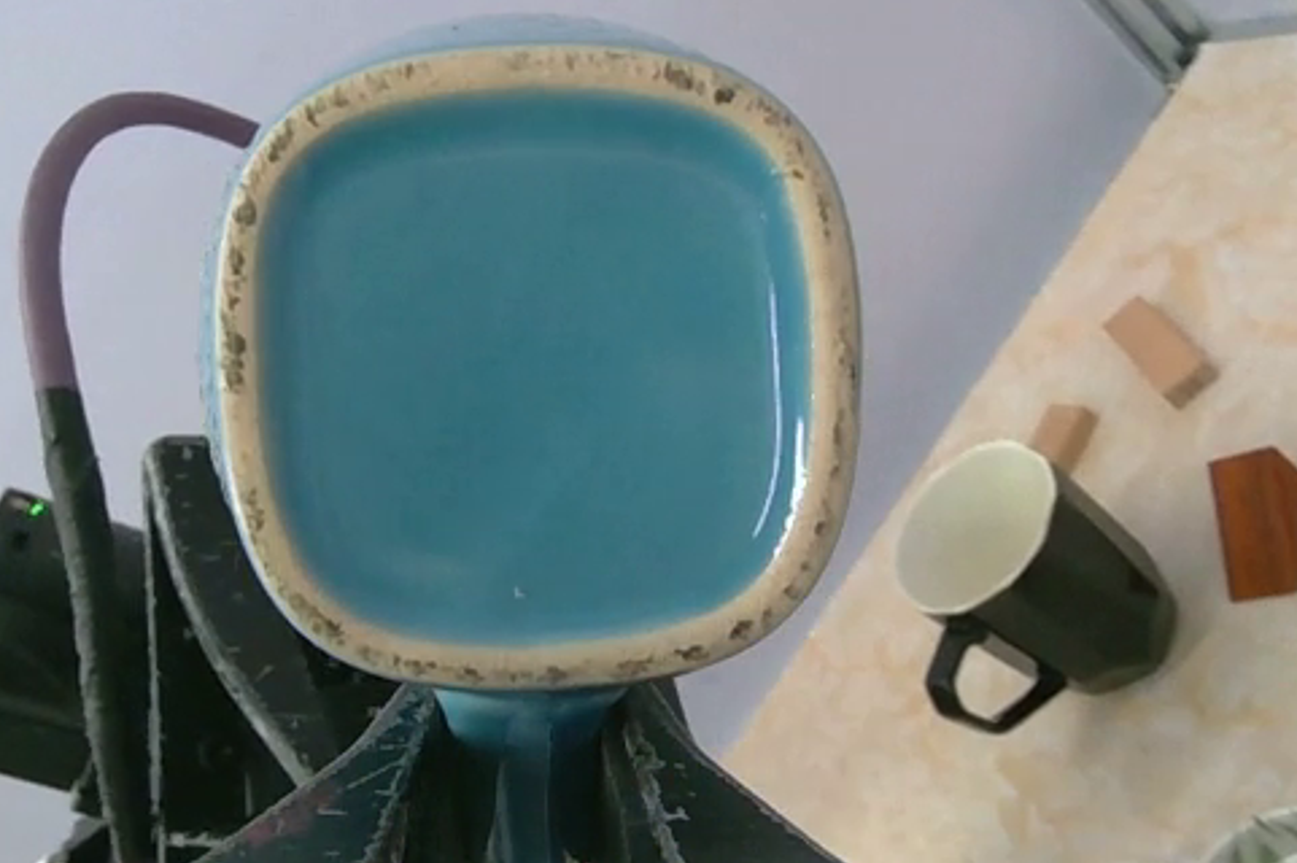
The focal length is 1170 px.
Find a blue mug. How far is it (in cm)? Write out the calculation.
Location: (529, 373)
Edge pixels: (341, 73), (736, 652)
Span in the image = sqrt((736 - 341)^2 + (652 - 73)^2) = 701 px
Real span ≈ 5.3 cm
Distance from the camera = focal length * real span / span in the image = 1170 * 5.3 / 701 = 8.8 cm
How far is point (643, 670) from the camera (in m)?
0.094
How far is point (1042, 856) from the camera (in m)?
0.519
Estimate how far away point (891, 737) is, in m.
0.630
